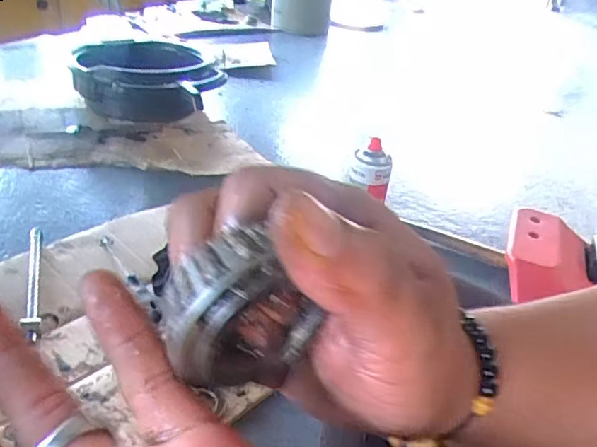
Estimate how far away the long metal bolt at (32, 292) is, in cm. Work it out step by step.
Endpoints: (39, 228), (29, 338)
True size ≈ 16.3 cm
Size in the image = √((39 - 29)² + (338 - 228)²) = 110 px
Focal length ≈ 540 px
Distance = focal length · true size / size in the image = 540 · 16.3 / 110 = 80.0 cm
